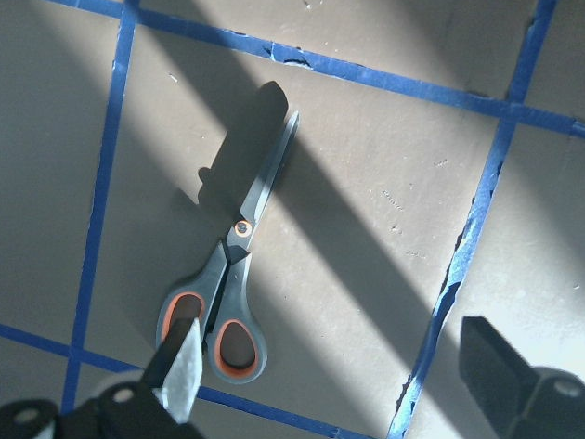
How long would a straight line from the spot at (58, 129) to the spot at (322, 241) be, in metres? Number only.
0.189
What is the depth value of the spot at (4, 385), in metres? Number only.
0.332
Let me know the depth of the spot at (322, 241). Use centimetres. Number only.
28.1
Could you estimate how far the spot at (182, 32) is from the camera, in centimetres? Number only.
26.8
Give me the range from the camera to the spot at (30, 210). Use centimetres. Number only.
30.2
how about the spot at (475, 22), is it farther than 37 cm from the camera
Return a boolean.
false
